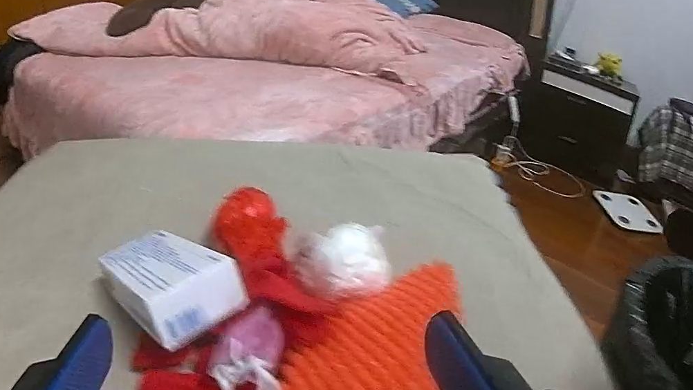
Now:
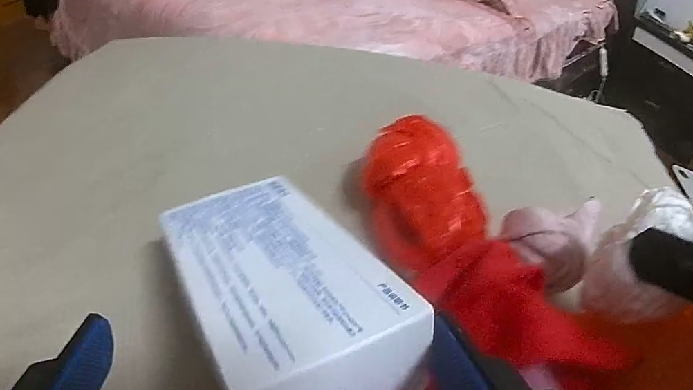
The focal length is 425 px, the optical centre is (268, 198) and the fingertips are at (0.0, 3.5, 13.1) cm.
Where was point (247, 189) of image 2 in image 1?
[144, 237]
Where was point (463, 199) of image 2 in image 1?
[262, 233]
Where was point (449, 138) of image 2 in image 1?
[267, 198]
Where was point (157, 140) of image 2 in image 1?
[89, 216]
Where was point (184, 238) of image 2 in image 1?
[116, 266]
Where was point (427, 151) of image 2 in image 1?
[246, 207]
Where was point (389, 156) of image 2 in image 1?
[223, 213]
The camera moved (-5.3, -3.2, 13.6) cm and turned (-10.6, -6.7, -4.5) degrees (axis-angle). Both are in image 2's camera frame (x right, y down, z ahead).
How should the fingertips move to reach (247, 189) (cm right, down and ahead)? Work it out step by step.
Same point in image 1: (144, 237)
Lens distortion: too large to triangulate
Depth by eye ≈ 17.6 cm
Right of the camera = (x - centre x) * depth / focal length = (247 - 268) * 17.6 / 425 = -0.9 cm
Down from the camera = (y - centre y) * depth / focal length = (189 - 198) * 17.6 / 425 = -0.4 cm
From the fingertips = (right, down, depth) - fingertips = (-0.9, -0.4, 17.6) - (0.0, 3.5, 13.1) = (-0.9, -3.9, 4.5) cm
Between the fingers? no
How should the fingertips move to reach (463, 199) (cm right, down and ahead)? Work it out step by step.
Same point in image 1: (262, 233)
Lens distortion: too large to triangulate
Depth by eye ≈ 17.7 cm
Right of the camera ≈ 8.7 cm
Down from the camera ≈ 0.0 cm
From the fingertips = (right, down, depth) - fingertips = (8.7, 0.0, 17.7) - (0.0, 3.5, 13.1) = (8.7, -3.5, 4.6) cm
Between the fingers? no
